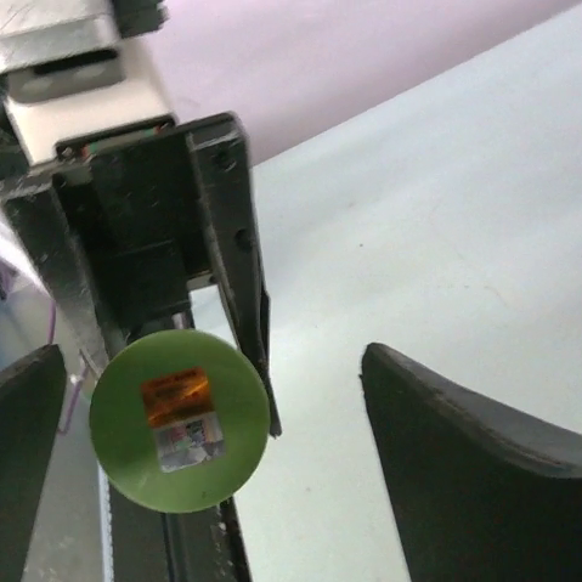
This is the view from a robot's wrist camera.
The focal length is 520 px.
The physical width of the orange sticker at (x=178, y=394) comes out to thirteen millimetres.
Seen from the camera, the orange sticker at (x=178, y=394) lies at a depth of one hundred forty millimetres.
